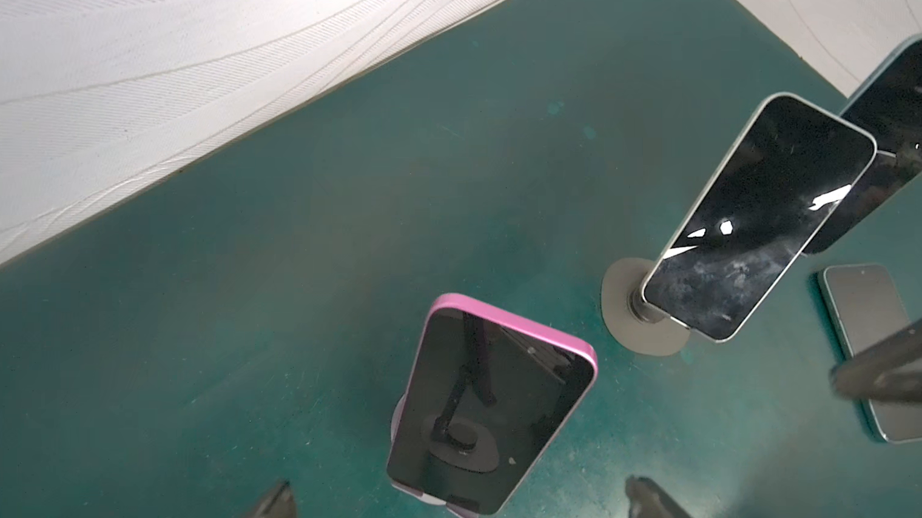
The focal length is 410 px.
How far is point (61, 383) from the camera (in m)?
0.284
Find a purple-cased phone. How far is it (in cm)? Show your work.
Pixel: (502, 374)
Opposite edges: (407, 386), (550, 440)
Span in the image = sqrt((550 - 407)**2 + (440 - 386)**2) = 153 px
True span ~ 6.8 cm
Depth = focal length * true span / span in the image = 410 * 6.8 / 153 = 18.2 cm
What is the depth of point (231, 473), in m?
0.279
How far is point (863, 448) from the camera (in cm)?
34.0
